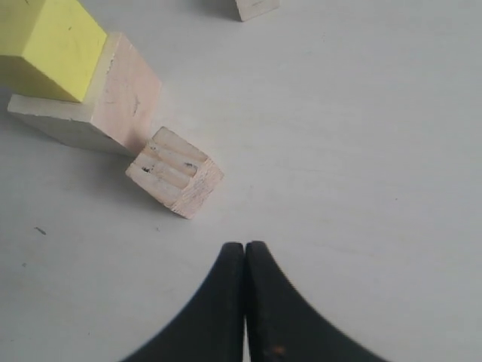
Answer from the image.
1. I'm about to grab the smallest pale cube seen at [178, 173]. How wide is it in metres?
0.066 meters.
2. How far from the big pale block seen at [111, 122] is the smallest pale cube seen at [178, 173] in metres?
0.072 meters.
